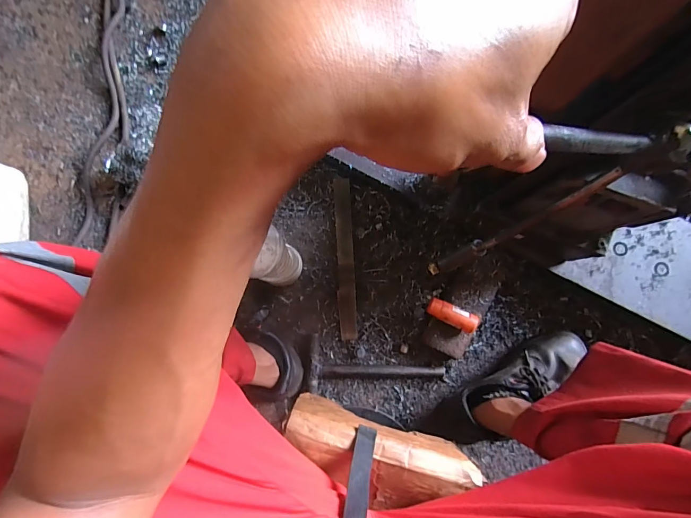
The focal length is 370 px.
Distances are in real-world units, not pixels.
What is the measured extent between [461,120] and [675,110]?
26.3 centimetres

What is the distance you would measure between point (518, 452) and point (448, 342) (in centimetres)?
26.5

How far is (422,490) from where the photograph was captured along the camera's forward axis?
46.5 cm

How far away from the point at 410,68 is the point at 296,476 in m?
0.428

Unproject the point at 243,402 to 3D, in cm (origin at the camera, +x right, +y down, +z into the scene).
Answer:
(-11.2, 15.6, 40.0)

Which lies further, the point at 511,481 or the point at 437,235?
the point at 437,235

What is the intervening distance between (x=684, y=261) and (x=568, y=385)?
0.337 m

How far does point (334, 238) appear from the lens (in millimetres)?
739

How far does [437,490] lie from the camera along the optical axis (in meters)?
0.460

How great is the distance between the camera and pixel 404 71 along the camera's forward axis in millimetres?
79

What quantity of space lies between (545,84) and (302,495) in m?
0.433

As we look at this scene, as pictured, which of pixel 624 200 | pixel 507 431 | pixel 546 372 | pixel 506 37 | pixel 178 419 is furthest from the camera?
pixel 546 372

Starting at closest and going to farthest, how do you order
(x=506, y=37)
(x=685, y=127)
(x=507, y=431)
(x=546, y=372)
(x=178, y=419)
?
1. (x=506, y=37)
2. (x=178, y=419)
3. (x=685, y=127)
4. (x=507, y=431)
5. (x=546, y=372)

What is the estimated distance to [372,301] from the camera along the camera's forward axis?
729 mm

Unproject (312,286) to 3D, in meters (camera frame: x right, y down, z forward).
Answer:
(-0.065, 0.054, 0.729)

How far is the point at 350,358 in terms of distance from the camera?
0.717 meters

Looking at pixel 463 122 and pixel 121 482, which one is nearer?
pixel 463 122

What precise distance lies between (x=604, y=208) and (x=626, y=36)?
29.7cm

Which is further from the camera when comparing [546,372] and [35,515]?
[546,372]

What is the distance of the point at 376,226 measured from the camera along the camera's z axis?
0.728 meters

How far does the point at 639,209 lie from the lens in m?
0.422

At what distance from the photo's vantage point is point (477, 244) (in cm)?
46.0

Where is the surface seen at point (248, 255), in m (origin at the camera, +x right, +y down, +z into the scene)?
(-0.035, -0.001, 0.132)
